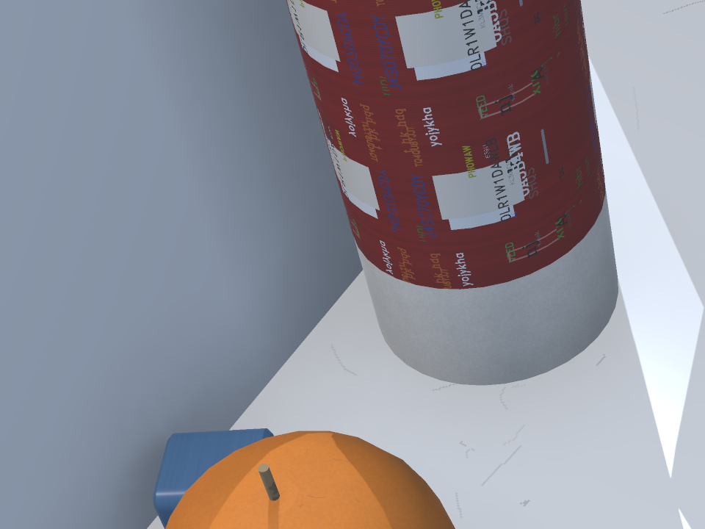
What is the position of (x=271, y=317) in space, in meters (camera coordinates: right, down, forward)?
(-0.025, 0.016, 0.468)

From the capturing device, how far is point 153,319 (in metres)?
0.422

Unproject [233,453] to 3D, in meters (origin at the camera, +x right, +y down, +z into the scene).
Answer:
(-0.029, 0.046, 0.370)

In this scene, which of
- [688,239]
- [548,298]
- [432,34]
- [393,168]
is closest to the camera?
[432,34]

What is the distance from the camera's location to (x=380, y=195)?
41.6 centimetres

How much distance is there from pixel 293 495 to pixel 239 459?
0.074ft

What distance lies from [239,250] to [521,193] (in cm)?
8.7

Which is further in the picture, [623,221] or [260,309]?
[623,221]

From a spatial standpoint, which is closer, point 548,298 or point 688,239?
point 548,298

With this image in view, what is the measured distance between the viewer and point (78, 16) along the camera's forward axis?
14.57 inches

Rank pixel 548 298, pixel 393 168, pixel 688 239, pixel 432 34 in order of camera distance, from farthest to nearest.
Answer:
1. pixel 688 239
2. pixel 548 298
3. pixel 393 168
4. pixel 432 34

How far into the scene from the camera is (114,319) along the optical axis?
409 millimetres

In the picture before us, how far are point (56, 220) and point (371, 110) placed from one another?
0.084 meters

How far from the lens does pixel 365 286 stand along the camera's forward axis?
0.499 meters

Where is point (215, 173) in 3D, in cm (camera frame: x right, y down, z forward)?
(-3.8, -2.5, 42.9)

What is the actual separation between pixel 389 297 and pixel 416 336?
1.4cm

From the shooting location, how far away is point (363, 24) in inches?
14.73

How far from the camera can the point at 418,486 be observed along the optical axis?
36.3 cm

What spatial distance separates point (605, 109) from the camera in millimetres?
539

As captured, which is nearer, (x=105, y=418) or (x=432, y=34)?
(x=432, y=34)

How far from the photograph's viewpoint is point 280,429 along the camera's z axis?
460 millimetres

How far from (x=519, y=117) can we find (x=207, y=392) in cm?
12.7

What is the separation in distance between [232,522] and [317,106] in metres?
0.126
